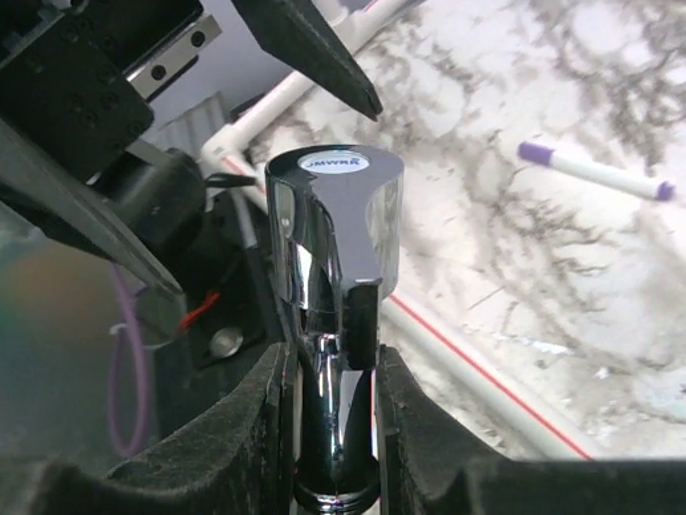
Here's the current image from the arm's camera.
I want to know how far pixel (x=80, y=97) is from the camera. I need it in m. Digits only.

0.20

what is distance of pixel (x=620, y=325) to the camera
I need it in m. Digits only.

0.36

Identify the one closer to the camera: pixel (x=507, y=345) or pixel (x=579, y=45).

pixel (x=507, y=345)

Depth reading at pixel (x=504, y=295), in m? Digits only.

0.41

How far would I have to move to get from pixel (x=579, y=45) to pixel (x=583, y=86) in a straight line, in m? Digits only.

0.06

